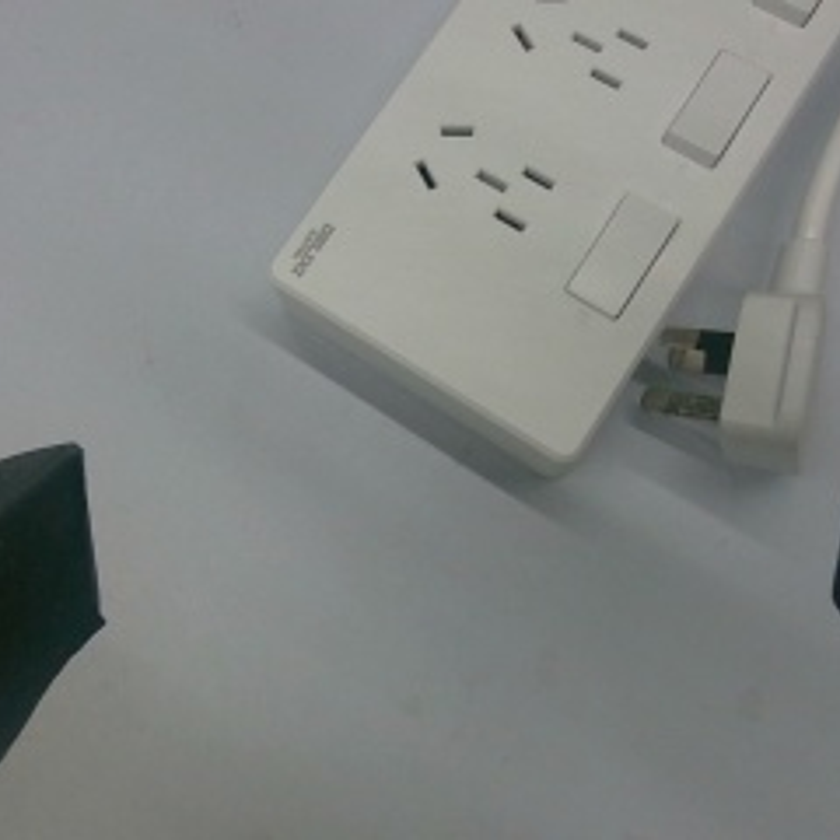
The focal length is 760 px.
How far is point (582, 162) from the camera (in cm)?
18.1
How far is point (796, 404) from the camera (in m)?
0.16
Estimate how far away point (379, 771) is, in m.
0.18
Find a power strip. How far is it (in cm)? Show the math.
Position in the image: (491, 253)
Opposite edges: (425, 57), (709, 243)
Span in pixels = sqrt((709 - 425)^2 + (243 - 57)^2) = 339 px
Actual span ≈ 8.3 cm
Depth = focal length * actual span / span in pixels = 760 * 8.3 / 339 = 18.6 cm
